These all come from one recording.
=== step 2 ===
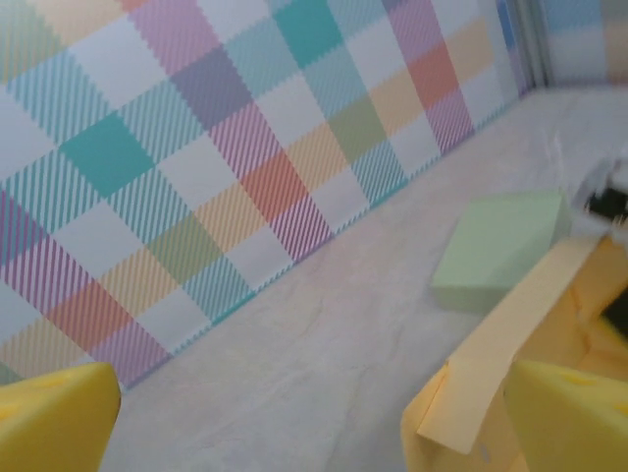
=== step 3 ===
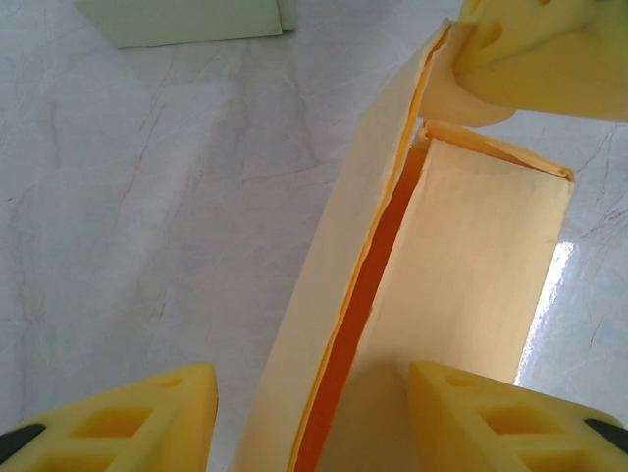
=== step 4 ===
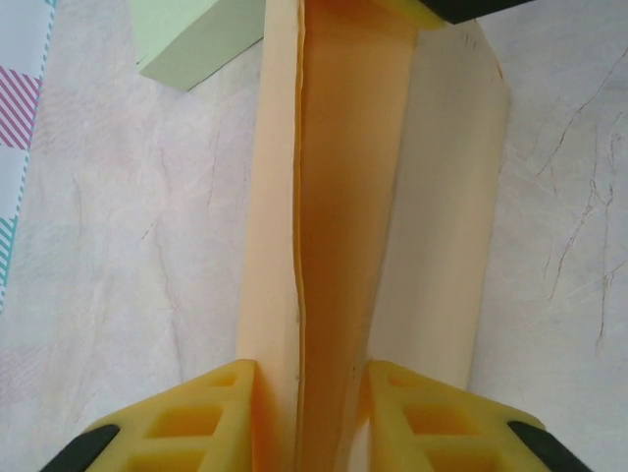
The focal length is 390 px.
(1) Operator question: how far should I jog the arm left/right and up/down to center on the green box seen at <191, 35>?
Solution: The move is 7.1 centimetres left and 8.1 centimetres up.
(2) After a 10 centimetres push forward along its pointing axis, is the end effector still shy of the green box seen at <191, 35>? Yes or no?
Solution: Yes.
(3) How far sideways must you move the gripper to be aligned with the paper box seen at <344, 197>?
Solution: Estimate: 0.7 centimetres right.
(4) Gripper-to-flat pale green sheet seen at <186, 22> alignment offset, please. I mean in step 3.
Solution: The move is 6.6 centimetres left and 8.6 centimetres up.
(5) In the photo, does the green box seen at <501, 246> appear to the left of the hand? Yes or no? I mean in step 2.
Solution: No.
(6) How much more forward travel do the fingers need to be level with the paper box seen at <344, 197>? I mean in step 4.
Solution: 1.2 centimetres in the pointing direction.
